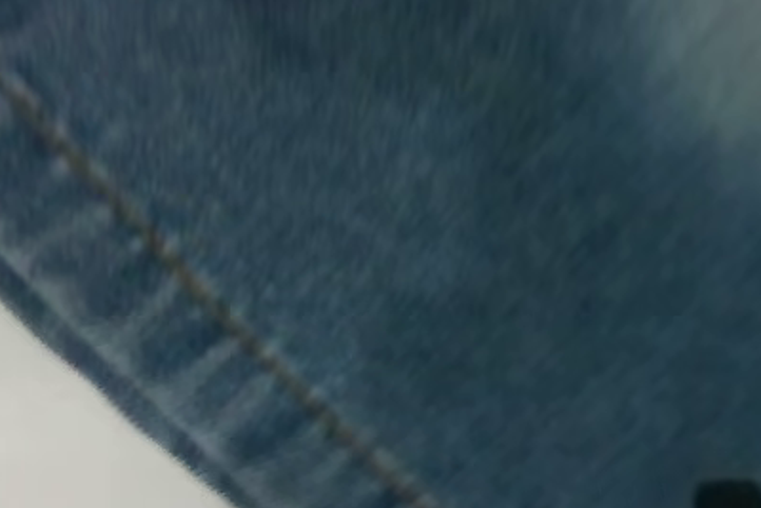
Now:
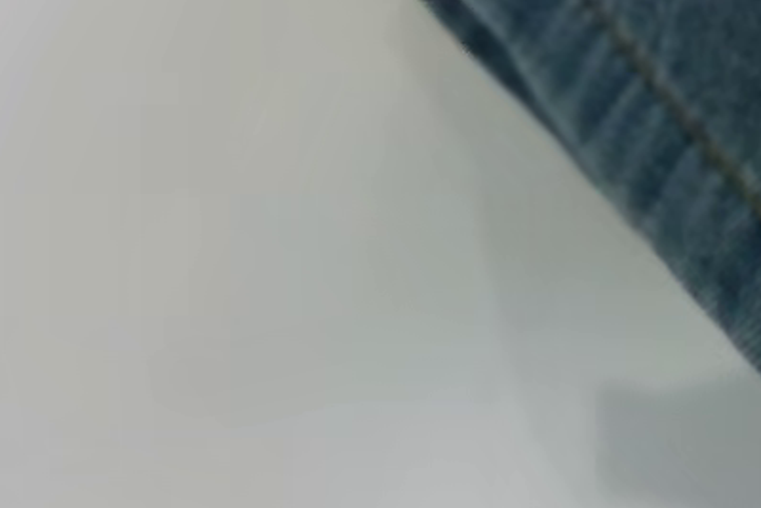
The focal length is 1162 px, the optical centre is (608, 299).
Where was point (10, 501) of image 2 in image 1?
out of view
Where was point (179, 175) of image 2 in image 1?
out of view
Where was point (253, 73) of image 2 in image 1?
out of view
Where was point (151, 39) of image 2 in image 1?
out of view
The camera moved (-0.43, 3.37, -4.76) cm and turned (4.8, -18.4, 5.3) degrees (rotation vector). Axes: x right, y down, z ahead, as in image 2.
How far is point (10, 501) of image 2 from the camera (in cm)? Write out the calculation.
In image 1: out of view, so can't triangulate
Depth ≈ 25.4 cm
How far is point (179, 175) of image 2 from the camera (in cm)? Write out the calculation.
In image 1: out of view, so can't triangulate
Depth ≈ 23.4 cm
